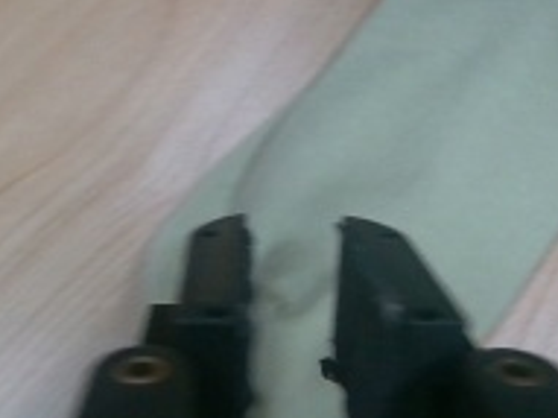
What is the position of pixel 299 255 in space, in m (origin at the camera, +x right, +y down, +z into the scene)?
(0.005, 0.012, 0.158)

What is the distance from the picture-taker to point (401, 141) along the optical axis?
17.2 cm

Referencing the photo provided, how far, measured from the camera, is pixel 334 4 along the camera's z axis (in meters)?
0.199

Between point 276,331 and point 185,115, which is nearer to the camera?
point 276,331

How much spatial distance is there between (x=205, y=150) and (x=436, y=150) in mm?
62

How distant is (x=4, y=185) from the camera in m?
0.170

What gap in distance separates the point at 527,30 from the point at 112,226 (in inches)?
5.05

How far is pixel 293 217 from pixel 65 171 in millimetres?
65

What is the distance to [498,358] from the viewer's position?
0.077 meters

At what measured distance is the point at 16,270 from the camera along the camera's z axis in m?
0.160

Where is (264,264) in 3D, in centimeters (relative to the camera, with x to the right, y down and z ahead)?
(-0.4, 1.4, 15.7)

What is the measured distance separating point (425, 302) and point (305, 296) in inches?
2.85

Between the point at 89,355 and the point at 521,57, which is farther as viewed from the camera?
the point at 521,57

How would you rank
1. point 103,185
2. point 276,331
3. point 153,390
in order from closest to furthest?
point 153,390 → point 276,331 → point 103,185

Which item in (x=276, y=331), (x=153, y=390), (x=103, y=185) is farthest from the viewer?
(x=103, y=185)

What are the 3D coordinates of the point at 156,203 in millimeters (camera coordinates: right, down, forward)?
(-33, -1, 169)

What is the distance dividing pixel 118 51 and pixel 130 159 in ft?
0.122

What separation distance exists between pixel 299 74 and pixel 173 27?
1.63 inches

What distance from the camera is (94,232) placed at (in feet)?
0.541

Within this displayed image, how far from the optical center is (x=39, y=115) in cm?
18.0

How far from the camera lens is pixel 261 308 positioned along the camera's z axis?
0.151 m

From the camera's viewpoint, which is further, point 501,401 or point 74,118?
point 74,118

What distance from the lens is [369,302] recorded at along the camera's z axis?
8.6cm
